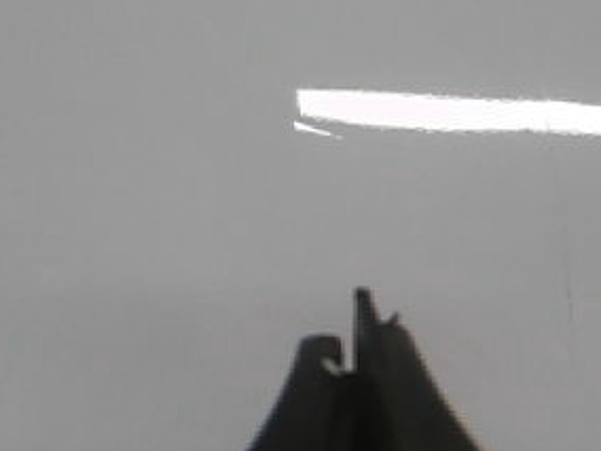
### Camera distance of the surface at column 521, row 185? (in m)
0.353 m

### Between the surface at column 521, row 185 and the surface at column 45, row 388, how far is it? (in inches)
7.0 in

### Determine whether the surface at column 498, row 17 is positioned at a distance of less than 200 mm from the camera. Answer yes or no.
No

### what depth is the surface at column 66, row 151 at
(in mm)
365 mm

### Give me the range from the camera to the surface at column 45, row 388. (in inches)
14.6 in

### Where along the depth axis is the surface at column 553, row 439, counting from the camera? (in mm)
357 mm

